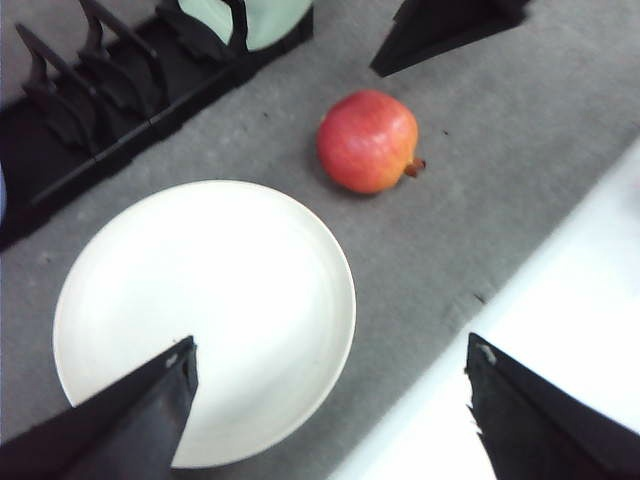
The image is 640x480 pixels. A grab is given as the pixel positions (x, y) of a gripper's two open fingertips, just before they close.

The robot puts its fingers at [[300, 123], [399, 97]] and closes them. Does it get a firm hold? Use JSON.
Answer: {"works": false, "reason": "slips"}

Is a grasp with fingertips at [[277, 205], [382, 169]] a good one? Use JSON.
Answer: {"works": false, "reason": "finger_hits_object"}

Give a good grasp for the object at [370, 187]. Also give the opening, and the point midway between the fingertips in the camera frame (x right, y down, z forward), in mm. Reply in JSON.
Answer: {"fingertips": [[311, 136], [420, 154]], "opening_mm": 90, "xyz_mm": [27, -77, 371]}

